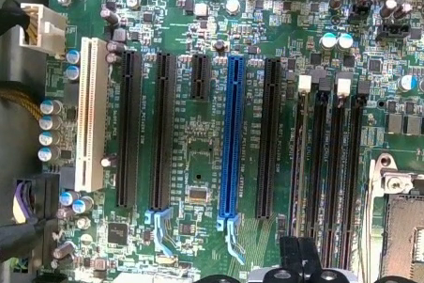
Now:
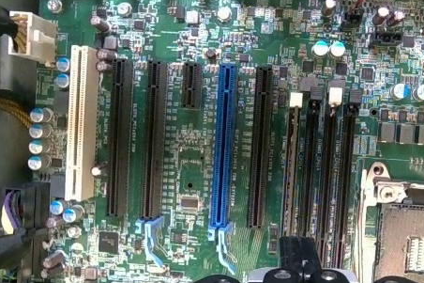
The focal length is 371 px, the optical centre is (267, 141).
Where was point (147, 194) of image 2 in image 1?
[156, 185]
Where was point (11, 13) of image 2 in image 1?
[22, 5]
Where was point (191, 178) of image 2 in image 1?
[200, 169]
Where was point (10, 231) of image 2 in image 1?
[22, 220]
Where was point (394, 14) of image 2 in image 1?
[402, 6]
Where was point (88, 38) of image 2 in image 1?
[98, 30]
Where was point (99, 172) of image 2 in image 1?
[109, 163]
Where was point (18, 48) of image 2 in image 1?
[29, 40]
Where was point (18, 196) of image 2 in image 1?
[29, 187]
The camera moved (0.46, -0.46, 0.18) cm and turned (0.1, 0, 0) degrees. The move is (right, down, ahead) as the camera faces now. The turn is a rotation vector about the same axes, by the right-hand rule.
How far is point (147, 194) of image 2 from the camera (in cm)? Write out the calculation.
In image 1: (156, 185)
Lens distortion: small
With the camera's turn undone = (156, 185) rotated by (-0.1, 0, 0) degrees = (156, 186)
Shift in x = 156 − 147 = 9 px, too small to triangulate
Estimated depth ≈ 21.0 cm
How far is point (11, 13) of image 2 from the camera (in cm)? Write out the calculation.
In image 1: (22, 5)
Lens distortion: small
With the camera's turn undone = (22, 5) rotated by (-0.1, 0, 0) degrees = (22, 6)
Shift in x = 22 − 11 = 11 px
Pixels from centre = 22 − 267 = -245 px
Depth = (focal length × move right − pixels from centre × move ahead) ÷ shift = (371 × 0.46 − (-245) × 0.18) ÷ 11 = (170.66 − (-44.1)) ÷ 11 = 214.76 ÷ 11 = 19.5 cm
